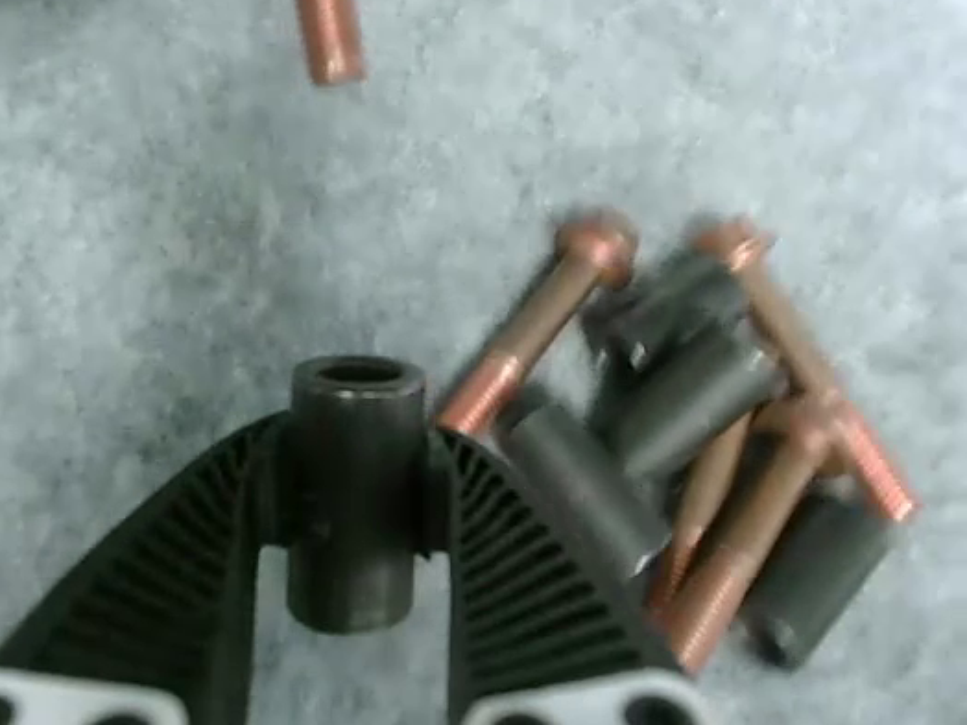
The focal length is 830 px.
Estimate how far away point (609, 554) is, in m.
0.156
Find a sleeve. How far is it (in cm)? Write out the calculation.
Pixel: (355, 532)
Edge pixels: (339, 357), (369, 630)
Apparent size = √((369 − 339)² + (630 − 357)²) = 275 px
Physical size ≈ 3.8 cm
Distance from the camera = focal length × physical size ÷ apparent size = 830 × 3.8 ÷ 275 = 11.5 cm
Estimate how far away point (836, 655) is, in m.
0.167
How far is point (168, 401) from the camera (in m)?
0.170
